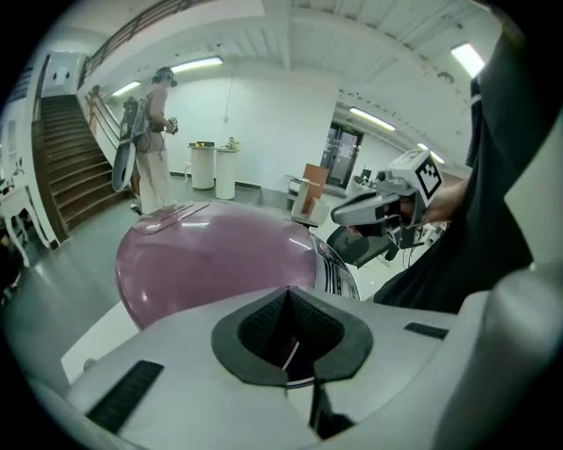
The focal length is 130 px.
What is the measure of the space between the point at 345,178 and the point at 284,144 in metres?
3.743

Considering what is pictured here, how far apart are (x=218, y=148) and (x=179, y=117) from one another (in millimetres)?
1819

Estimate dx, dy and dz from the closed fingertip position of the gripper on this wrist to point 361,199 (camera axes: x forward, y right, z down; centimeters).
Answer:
(11.7, 13.4, -9.7)

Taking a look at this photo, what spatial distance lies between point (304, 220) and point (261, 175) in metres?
1.839

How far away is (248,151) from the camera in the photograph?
2.339 metres

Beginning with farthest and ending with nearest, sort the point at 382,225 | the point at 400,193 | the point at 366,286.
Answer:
1. the point at 366,286
2. the point at 382,225
3. the point at 400,193

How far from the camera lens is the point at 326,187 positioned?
5107 mm

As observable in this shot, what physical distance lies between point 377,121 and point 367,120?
1.267 meters

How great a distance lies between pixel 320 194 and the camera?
2570 mm

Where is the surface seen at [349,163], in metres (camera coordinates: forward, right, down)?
(4.711, 2.559, -2.393)

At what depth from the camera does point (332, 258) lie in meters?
0.191

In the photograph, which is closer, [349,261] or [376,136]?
[349,261]

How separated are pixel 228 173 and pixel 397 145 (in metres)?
5.691

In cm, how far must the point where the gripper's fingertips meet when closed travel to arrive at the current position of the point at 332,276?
7.1

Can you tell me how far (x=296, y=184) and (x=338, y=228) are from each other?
4.371 feet

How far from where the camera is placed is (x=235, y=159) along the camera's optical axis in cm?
170.4

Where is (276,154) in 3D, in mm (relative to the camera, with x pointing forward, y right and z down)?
(2354, -162, -1313)

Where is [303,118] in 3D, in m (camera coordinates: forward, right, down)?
(2.009, 0.320, -1.890)

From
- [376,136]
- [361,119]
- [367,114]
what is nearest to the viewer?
[367,114]

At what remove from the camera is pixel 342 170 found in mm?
4888

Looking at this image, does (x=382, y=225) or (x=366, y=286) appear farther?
(x=366, y=286)

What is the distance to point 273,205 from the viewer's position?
2.620 meters

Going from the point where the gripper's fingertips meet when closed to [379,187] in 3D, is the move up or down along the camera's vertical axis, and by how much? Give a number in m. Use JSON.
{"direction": "up", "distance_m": 0.120}

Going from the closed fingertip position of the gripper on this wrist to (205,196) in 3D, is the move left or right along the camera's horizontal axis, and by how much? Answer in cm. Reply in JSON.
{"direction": "left", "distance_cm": 129.3}

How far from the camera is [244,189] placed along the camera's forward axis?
258.2 cm

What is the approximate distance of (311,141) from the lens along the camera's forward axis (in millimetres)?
2211

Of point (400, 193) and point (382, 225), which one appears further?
point (382, 225)
